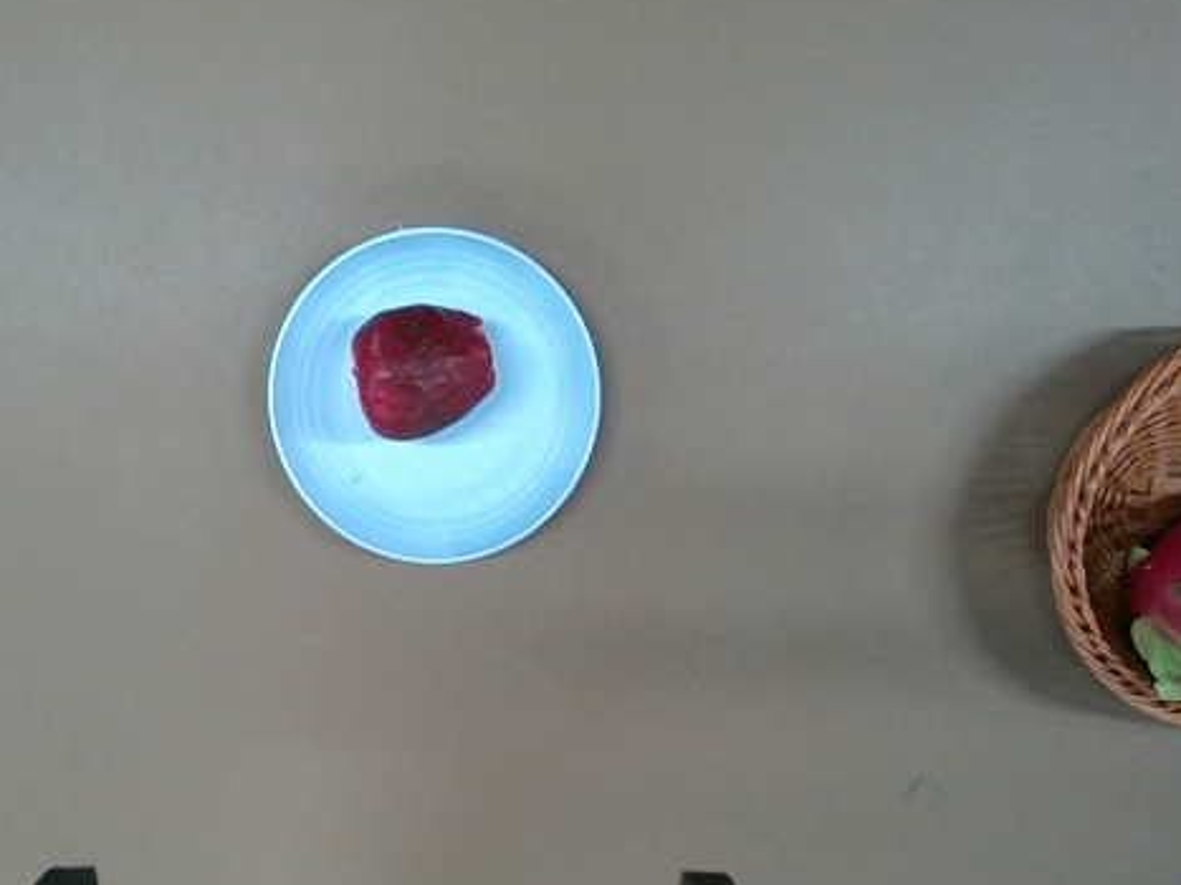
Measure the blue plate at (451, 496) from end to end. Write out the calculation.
Physical size ~ 20.0 cm
Opposite edges: (434, 228), (434, 562)
Size in the image = 562 - 228 = 334 px
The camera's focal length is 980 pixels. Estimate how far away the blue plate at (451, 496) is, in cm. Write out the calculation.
Depth = focal length * physical size / size in the image = 980 * 20.0 / 334 = 58.7 cm
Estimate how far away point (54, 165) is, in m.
0.59
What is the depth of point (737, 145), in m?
0.58
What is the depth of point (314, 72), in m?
0.57
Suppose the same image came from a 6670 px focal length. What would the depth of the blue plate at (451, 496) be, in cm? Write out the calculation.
Depth = focal length * physical size / size in the image = 6670 * 20.0 / 334 = 399.4 cm
